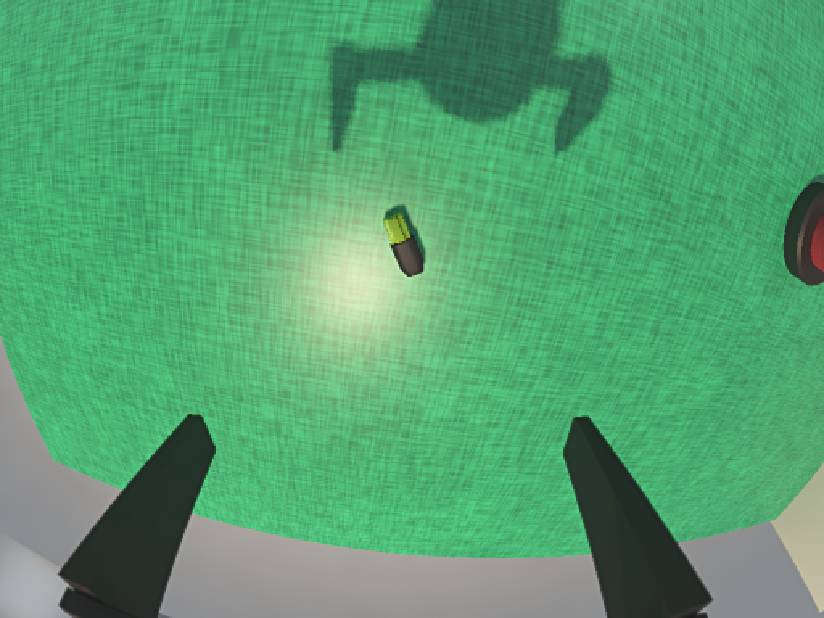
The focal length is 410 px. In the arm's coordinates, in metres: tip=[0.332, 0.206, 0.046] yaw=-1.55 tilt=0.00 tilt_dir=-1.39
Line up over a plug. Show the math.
Plug: at (404, 245)
Spot straight below the gripper: (398, 263)
Offset right in the image ≈ 0.003 m
Offset up in the image ≈ 0.012 m
Image right, in the arm's axes = (cos(yaw), sin(yaw)) = (cos(-1.55), sin(-1.55)) = (0.021, -1.000)
Image up, in the arm's axes = (-sin(yaw), cos(yaw)) = (1.000, 0.021)
Move = offset right · image right + offset up · image up = 0.003 · (0.021, -1.000) + 0.012 · (1.000, 0.021) = (0.012, -0.003) m
Target = tip + move = (0.332, 0.206) + (0.012, -0.003) = (0.344, 0.203) m
Length of the move = √(0.012² + (-0.003)²) = 0.012 m
Lined up before the move (within 0.02 m)? 0.012 < 0.02, so yes
